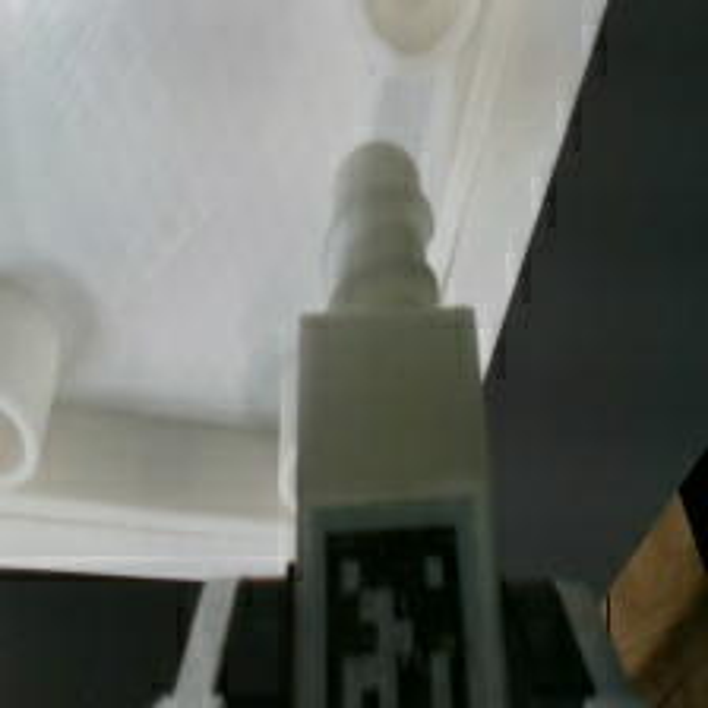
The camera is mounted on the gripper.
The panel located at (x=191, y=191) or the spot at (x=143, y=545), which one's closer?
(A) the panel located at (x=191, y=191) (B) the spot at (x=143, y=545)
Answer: A
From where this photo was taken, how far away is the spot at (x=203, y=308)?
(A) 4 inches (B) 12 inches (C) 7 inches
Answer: C
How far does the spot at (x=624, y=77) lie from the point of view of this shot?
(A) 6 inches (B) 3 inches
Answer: A
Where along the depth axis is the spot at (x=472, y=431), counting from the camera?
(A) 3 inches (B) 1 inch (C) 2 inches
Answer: A
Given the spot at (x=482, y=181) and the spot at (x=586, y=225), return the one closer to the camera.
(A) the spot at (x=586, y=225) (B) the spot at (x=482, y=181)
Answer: B
